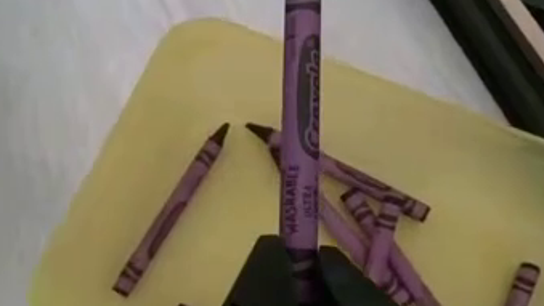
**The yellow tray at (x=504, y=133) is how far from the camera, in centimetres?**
24.6 centimetres

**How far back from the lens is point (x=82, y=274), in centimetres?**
22.5 centimetres

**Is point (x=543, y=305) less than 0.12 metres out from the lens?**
no

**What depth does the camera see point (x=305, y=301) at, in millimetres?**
87 millimetres

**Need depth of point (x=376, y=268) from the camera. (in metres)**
0.222 metres

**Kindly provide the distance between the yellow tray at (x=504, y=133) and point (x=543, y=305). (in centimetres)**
7.9 centimetres

